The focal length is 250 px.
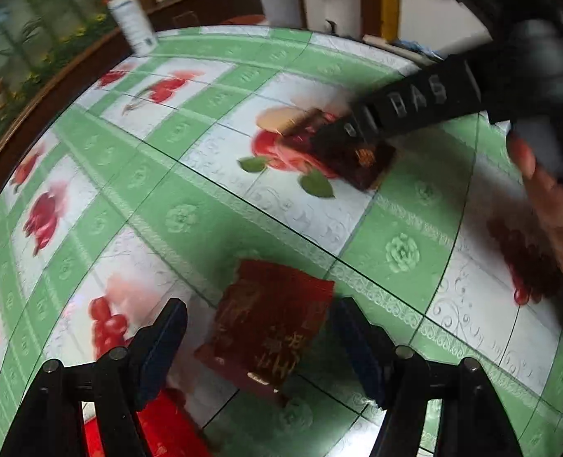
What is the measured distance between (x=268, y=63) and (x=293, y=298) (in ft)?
0.782

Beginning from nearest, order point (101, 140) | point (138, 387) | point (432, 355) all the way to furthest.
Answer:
point (138, 387) → point (432, 355) → point (101, 140)

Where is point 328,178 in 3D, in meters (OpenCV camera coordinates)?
(0.030, -0.031, 0.157)

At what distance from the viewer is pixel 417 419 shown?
0.045m

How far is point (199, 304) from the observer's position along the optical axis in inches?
5.18

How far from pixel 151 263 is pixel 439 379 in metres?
0.163

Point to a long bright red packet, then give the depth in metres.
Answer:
(165, 434), 0.089 metres

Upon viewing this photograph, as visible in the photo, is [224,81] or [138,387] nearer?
[138,387]

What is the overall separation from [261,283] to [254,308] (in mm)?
15

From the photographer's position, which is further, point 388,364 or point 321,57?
point 321,57

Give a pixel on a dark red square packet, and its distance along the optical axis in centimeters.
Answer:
[268,327], 10.9 centimeters

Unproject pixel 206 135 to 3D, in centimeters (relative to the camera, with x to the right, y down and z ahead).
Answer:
(-5.9, -7.6, 18.9)

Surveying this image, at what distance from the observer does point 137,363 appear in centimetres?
6.4

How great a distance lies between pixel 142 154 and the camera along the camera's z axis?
192 mm

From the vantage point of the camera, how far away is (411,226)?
0.137 meters

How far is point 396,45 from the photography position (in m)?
0.848

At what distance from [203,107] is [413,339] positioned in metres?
0.240

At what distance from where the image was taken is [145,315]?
13.1 cm

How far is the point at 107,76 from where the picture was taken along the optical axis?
31.5cm
